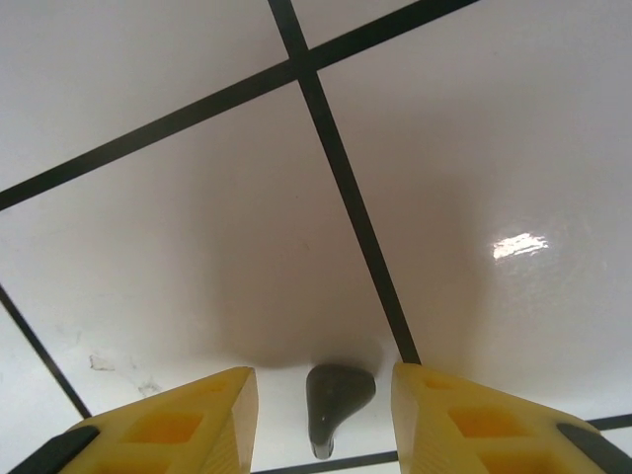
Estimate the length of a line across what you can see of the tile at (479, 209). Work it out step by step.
Actual span ≈ 4.9 cm
Edge pixels: (368, 209), (624, 209)
Span in the image = 624 − 368 = 256 px
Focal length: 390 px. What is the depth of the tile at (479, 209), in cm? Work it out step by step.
Depth = focal length × actual span / span in the image = 390 × 4.9 / 256 = 7.5 cm
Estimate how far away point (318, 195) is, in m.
0.082
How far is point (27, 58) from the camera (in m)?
0.081
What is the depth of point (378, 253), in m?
0.085
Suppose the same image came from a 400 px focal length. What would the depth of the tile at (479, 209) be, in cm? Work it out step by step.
Depth = focal length × actual span / span in the image = 400 × 4.9 / 256 = 7.7 cm
